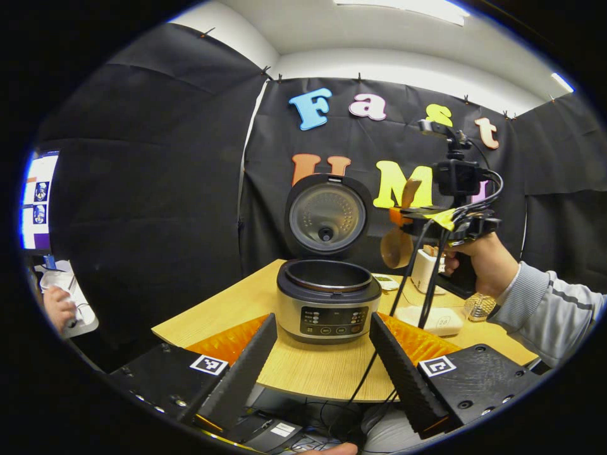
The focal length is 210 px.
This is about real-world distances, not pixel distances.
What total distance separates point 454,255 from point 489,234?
0.210 feet

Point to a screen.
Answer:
[39,202]

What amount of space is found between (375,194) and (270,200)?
56.0 cm

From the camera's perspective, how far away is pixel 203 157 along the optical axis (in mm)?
856

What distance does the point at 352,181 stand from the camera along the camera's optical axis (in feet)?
1.539

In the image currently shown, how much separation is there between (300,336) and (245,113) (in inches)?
48.81

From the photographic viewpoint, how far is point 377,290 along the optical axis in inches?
14.64

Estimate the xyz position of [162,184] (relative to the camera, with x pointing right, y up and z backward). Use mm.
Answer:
(-633, 211, -711)

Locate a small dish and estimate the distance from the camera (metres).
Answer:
(387, 281), 0.740 metres

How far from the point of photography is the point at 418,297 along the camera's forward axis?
57.9cm

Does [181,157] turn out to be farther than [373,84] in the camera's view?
No

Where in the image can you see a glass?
(479, 306)

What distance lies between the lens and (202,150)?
0.841m

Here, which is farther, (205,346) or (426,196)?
(426,196)

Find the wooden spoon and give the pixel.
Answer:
(397,246)

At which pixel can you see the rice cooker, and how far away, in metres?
[326,306], 0.337 metres

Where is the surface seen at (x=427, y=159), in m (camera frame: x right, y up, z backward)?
(0.665, 0.431, -0.893)

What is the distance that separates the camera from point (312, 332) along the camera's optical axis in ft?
1.151

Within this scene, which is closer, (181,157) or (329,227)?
(329,227)

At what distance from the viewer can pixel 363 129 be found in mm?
975

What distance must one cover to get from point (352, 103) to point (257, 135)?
0.617 metres

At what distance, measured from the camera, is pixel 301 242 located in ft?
1.762

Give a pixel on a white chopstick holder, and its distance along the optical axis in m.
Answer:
(424, 268), 0.628 m
